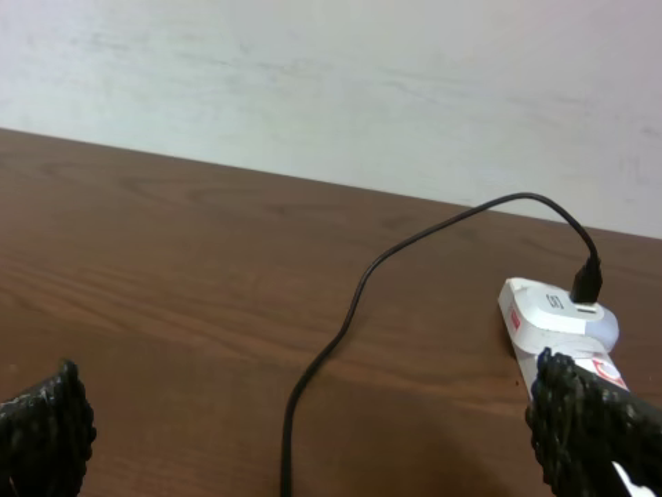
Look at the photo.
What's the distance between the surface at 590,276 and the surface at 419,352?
5 in
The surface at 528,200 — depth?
24 in
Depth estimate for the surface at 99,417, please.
11 in
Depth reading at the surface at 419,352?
14 in
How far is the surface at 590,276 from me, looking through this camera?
13 in
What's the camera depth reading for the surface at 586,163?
23 in
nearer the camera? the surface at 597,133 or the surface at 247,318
the surface at 247,318
